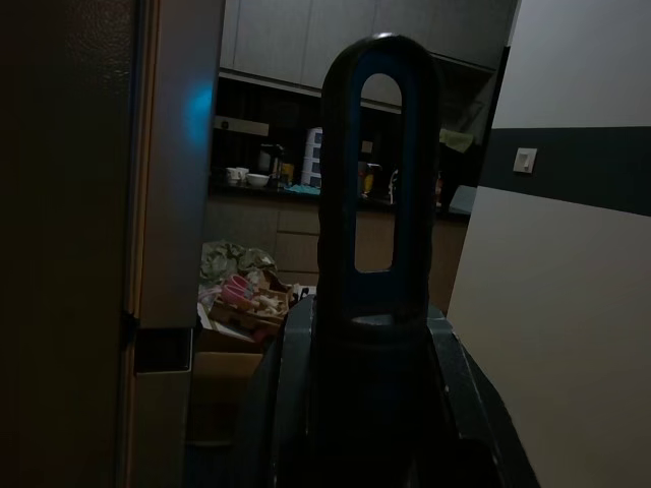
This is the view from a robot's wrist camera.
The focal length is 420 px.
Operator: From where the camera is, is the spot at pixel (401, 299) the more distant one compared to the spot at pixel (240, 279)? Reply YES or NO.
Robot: NO.
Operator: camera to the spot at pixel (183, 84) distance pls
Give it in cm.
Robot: It's roughly 26.4 cm from the lens.
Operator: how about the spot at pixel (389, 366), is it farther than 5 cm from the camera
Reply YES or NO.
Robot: YES.
